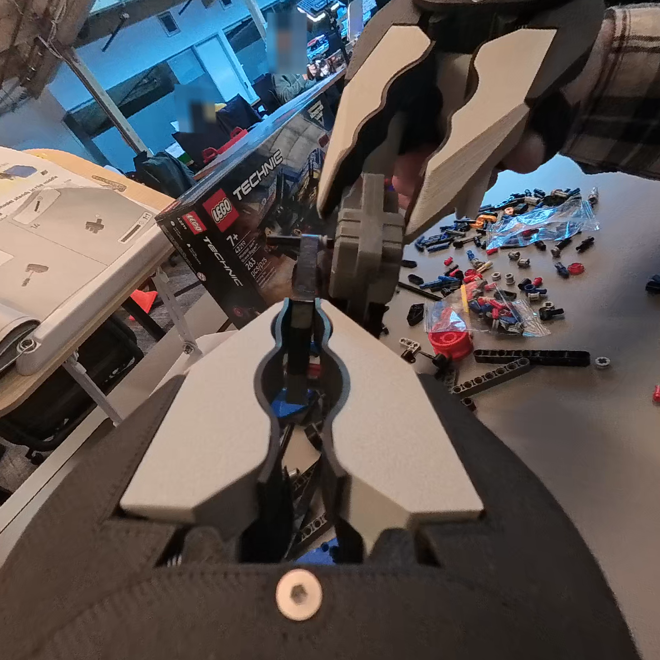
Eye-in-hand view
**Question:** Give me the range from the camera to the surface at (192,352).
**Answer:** 20.1 inches

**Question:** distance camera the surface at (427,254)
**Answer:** 17.4 inches

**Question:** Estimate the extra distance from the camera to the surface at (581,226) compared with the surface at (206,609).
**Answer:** 11.5 inches

